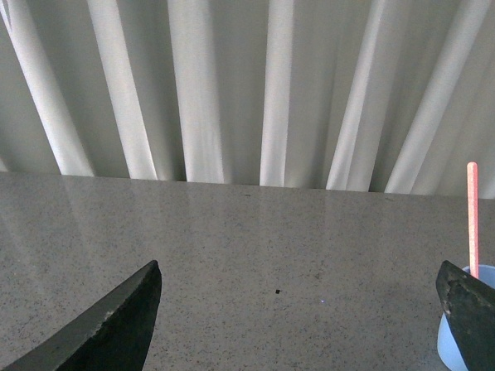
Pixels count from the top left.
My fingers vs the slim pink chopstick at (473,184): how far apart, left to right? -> right: 0.168m
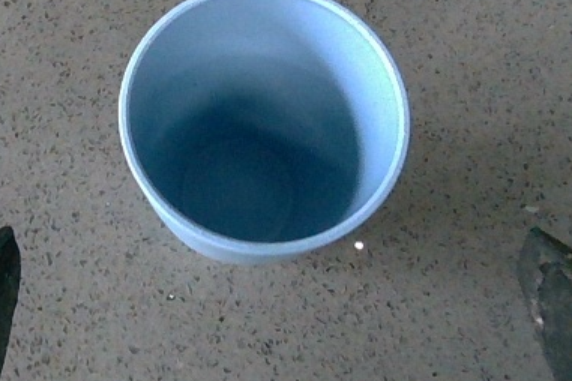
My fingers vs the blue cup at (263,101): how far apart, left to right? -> right: 0.013m
